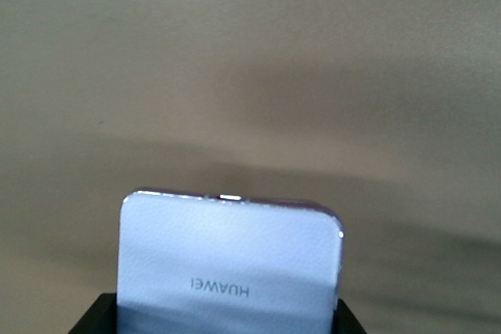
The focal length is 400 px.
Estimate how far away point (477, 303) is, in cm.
22.1
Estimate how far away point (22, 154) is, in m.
0.211
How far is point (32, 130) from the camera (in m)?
0.206
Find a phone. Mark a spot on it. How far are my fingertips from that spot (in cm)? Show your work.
Where the fingertips would meet: pixel (227, 309), depth ≈ 16.4 cm
Phone: pixel (228, 276), depth ≈ 13.1 cm
Ahead = object depth - fingertip depth = 13.1 - 16.4 = -3.3 cm
Right of the fingertips ≈ 0.3 cm
Down from the fingertips ≈ -2.3 cm
Total distance = √(ahead² + right² + down²) = √((-3.3)² + 0.3² + (-2.3)²) = 4.0 cm
